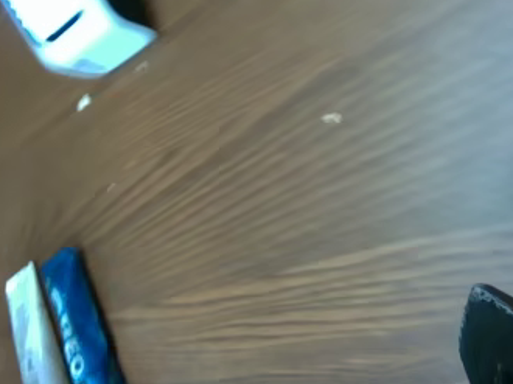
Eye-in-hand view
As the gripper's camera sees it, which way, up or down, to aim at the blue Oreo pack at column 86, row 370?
down
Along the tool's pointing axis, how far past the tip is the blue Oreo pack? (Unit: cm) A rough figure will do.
26
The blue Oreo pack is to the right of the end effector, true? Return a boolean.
false
